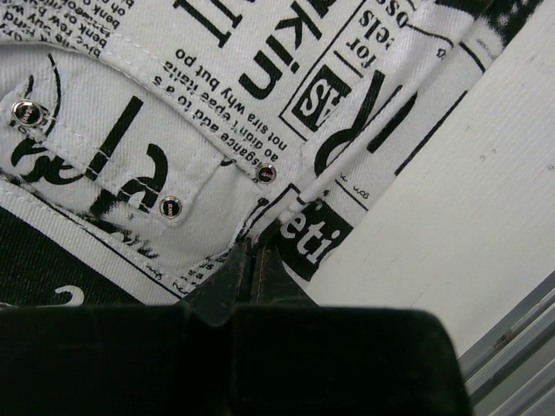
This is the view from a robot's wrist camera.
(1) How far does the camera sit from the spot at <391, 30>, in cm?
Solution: 12.6 cm
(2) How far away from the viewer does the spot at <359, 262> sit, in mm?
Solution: 165 mm
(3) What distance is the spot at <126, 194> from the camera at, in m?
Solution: 0.131 m
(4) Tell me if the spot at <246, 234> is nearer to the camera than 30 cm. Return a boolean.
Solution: true
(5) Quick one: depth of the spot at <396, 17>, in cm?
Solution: 12.5 cm
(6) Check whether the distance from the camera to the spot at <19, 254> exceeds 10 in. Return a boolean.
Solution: false
